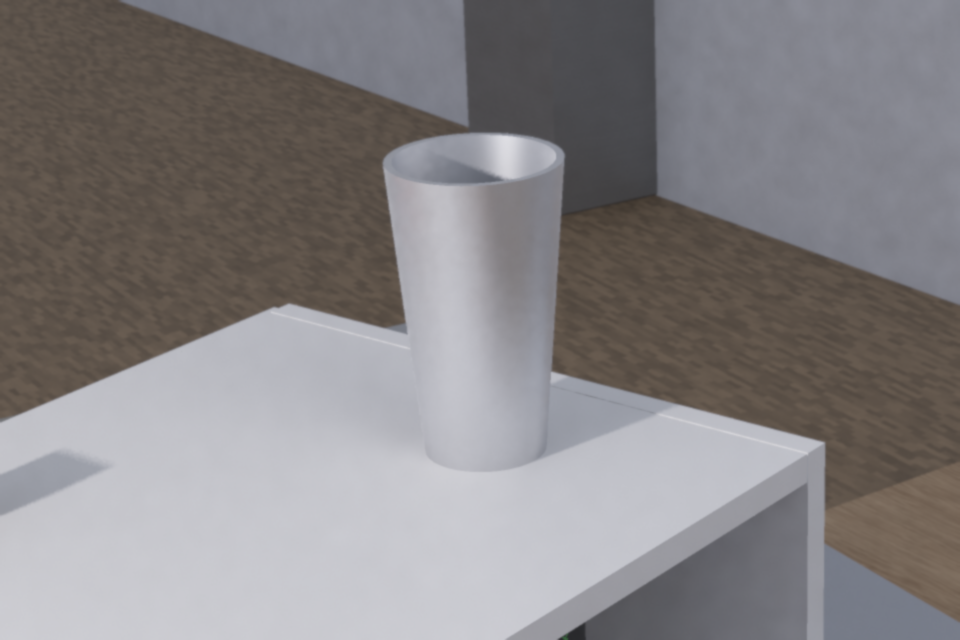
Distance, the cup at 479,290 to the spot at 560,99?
3.15 m
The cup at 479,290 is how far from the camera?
0.92 m
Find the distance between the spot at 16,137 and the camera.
4.68 m
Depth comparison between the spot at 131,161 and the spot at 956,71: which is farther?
the spot at 131,161
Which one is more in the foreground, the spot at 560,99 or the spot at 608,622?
the spot at 608,622
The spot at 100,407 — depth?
1.03 m
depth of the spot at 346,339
1.09 m
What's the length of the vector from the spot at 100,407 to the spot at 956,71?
2.69 m
